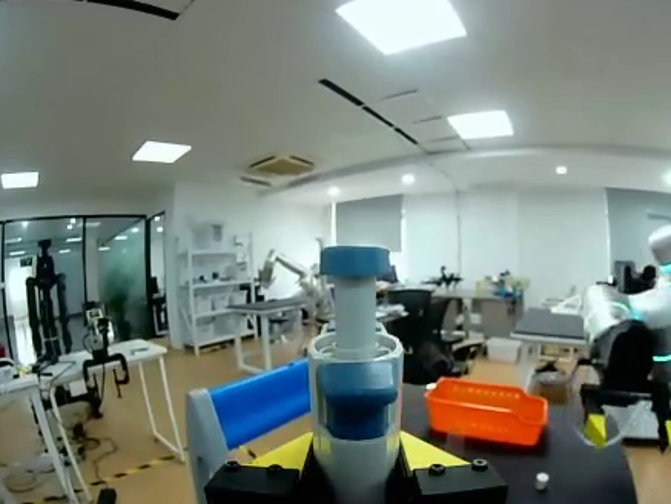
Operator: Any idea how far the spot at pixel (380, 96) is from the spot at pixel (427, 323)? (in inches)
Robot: 76.4
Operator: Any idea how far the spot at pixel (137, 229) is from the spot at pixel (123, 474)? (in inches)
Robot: 194.1
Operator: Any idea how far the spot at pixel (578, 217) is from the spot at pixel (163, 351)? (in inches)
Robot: 219.4
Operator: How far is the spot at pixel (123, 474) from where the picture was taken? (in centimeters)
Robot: 131.2
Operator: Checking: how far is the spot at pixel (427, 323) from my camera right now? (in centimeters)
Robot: 213.0
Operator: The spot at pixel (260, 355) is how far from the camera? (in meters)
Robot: 4.014
